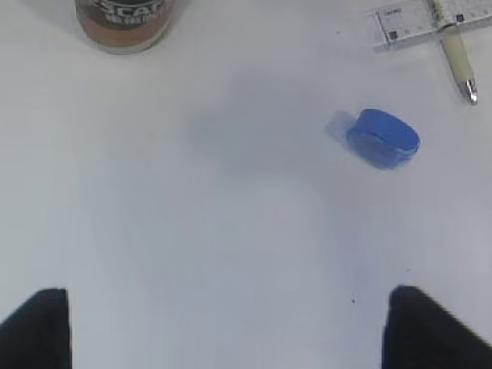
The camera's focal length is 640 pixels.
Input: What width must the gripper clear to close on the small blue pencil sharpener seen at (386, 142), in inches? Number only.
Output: 1.5
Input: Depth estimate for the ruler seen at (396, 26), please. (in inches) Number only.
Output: 16.8
